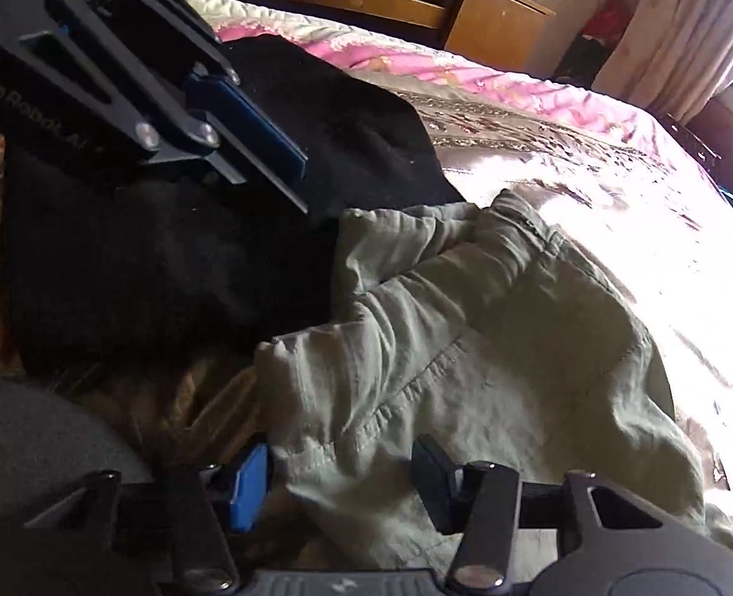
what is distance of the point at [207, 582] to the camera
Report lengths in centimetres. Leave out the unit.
5.1
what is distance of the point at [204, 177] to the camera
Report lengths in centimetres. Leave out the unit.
11.6
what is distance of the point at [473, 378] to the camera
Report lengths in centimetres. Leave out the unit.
18.5
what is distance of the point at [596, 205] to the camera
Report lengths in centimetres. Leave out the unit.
42.6
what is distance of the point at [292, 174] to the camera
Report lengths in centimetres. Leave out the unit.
17.0
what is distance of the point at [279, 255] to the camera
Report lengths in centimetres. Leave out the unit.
18.6
